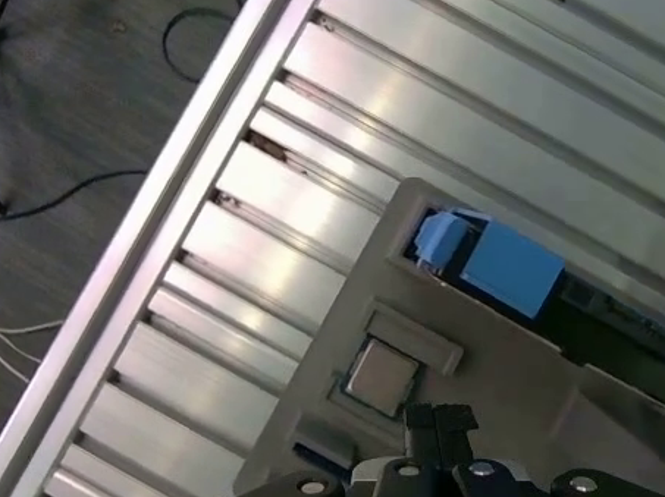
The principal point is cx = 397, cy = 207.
Question: I need the 3D location of the square silver processor chip in the camera's coordinate frame (x right, y down, z forward). What is it in centimetres?
Answer: (-0.8, 9.0, 31.8)

